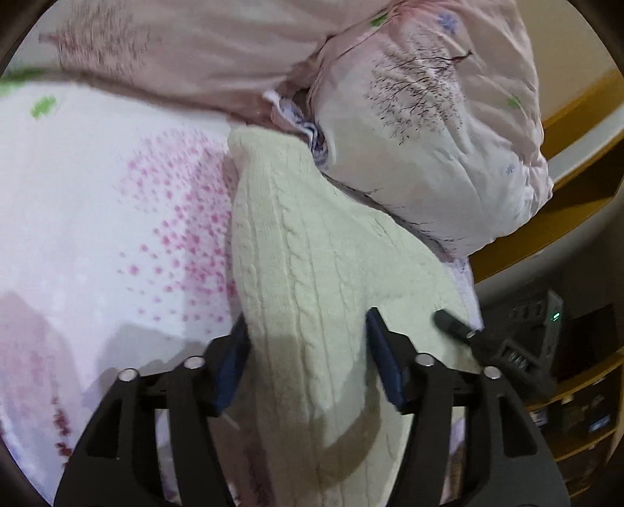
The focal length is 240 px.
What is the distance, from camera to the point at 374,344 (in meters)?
0.101

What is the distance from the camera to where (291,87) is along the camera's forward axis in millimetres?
220

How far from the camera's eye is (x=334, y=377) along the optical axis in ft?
0.288

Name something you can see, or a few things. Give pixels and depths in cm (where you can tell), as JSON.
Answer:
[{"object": "cream cable-knit sweater", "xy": [312, 254]}, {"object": "rumpled pink quilt", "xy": [429, 129], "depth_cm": 19.9}]

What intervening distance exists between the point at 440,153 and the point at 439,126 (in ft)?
0.106

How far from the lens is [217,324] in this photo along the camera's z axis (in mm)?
118

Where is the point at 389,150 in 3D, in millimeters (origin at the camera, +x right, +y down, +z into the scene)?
(80, -104, 221)

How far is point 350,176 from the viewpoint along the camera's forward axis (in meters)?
0.254

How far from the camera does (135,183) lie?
0.370 ft

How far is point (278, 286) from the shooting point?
97 mm

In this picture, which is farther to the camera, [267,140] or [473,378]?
[267,140]

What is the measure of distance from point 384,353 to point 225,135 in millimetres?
199

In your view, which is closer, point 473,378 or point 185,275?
point 473,378

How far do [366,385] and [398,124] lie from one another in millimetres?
220

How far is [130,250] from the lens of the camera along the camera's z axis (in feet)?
0.326

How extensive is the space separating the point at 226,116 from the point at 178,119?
51 mm

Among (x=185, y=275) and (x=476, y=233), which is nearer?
(x=185, y=275)

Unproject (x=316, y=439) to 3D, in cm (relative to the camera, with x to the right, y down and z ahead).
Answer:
(0.2, 7.4, 7.5)
